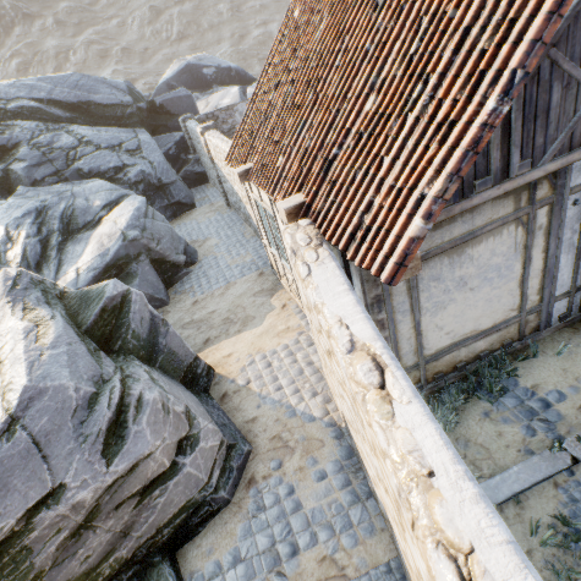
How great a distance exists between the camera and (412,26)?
4882 millimetres

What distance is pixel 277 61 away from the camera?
889 centimetres

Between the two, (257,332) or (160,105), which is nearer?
(257,332)

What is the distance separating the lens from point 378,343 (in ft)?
10.5

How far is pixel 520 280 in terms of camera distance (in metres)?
5.86

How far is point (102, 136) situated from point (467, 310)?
58.3 ft

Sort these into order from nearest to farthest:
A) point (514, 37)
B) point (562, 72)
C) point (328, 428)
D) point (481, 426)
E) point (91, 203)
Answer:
1. point (514, 37)
2. point (562, 72)
3. point (481, 426)
4. point (328, 428)
5. point (91, 203)

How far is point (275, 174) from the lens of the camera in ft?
23.2

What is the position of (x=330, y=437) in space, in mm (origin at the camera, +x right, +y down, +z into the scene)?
(615, 2307, 6015)

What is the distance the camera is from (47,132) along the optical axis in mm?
17144

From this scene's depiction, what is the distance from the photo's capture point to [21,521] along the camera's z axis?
351cm

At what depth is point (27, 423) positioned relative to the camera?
12.6ft

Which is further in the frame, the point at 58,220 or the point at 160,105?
the point at 160,105

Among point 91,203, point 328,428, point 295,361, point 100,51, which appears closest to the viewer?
point 328,428

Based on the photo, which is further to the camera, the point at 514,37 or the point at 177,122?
the point at 177,122

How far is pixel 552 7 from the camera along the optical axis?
3262 mm

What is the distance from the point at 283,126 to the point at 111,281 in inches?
166

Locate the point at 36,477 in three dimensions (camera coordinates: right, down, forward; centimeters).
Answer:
(-254, 187, 367)

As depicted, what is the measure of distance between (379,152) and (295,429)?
4311 mm

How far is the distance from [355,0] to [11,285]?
679 centimetres

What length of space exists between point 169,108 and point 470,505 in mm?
23655

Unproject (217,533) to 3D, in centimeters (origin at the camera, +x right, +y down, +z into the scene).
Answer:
(-102, 338, 517)

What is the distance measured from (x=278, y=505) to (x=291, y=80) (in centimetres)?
746
